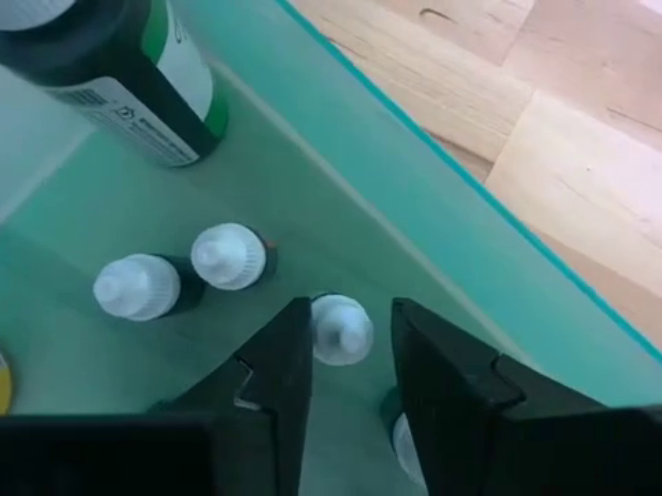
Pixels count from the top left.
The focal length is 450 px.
the small white-capped food coloring bottle near <341, 328> range from camera (inches): 3.7
depth at the point at <247, 441> (inches): 1.7
the point at <93, 405> distance from lens (inches): 5.8
farther item, the point at <108, 44> vs the point at <655, 199>: point at <655, 199>
the point at <162, 217> range from camera (inches): 6.0
distance between the small white-capped food coloring bottle near <341, 328> and the point at <93, 405> (inches): 4.1
Euclidean the point at <597, 32>–the point at <247, 441> (inches): 7.0
